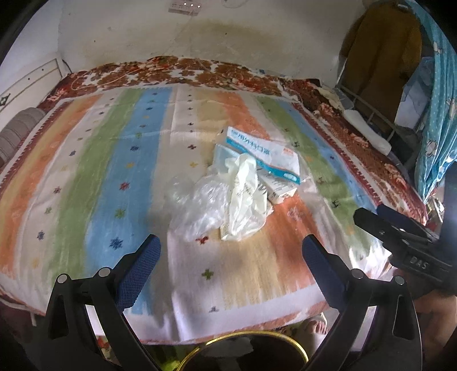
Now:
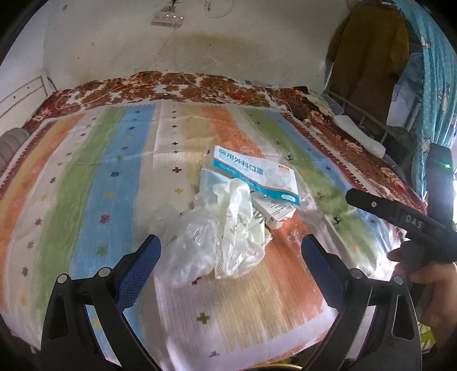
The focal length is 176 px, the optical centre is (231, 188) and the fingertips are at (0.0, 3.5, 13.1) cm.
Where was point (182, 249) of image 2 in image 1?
[197, 204]
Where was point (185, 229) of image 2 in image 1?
[200, 189]
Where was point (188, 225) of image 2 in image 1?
[203, 186]
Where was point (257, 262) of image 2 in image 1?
[258, 228]
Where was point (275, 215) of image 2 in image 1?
[277, 191]
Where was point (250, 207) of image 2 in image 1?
[255, 179]
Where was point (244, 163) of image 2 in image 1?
[252, 144]
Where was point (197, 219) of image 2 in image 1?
[211, 182]
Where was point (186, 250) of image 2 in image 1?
[200, 205]
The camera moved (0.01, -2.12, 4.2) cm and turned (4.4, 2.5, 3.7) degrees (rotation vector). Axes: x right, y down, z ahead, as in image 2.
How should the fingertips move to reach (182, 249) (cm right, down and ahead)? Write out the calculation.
Same point in image 1: (197, 204)
Lens distortion: too large to triangulate
Depth by eye ~ 16.3 cm
Right of the camera ~ -4.8 cm
Down from the camera ~ 6.0 cm
Offset = (right, down, depth) - fingertips = (-4.8, 6.0, 16.3) - (0.0, 3.5, 13.1) = (-4.8, 2.5, 3.2) cm
Between the fingers? no
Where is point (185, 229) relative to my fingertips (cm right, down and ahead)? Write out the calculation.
Same point in image 1: (200, 189)
Lens distortion: too large to triangulate
Depth by eye ~ 16.8 cm
Right of the camera ~ -4.5 cm
Down from the camera ~ 4.1 cm
Offset = (right, down, depth) - fingertips = (-4.5, 4.1, 16.8) - (0.0, 3.5, 13.1) = (-4.5, 0.6, 3.7) cm
Between the fingers? no
